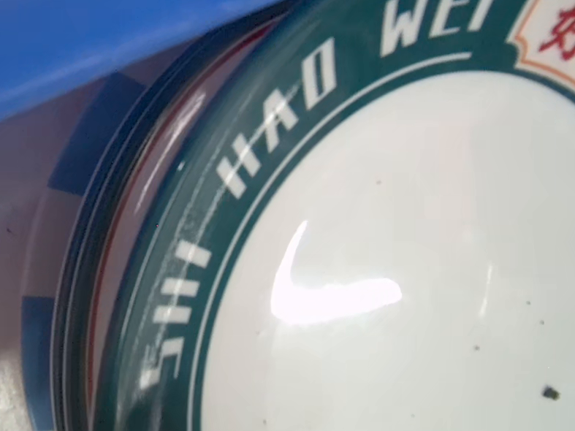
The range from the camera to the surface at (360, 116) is twelve centimetres.
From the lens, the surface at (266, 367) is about twelve centimetres away.
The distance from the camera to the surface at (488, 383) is sixteen centimetres.
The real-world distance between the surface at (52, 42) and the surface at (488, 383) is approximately fifteen centimetres.
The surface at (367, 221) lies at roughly thirteen centimetres from the camera.
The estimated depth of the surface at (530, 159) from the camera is fifteen centimetres.
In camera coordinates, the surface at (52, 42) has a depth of five centimetres.
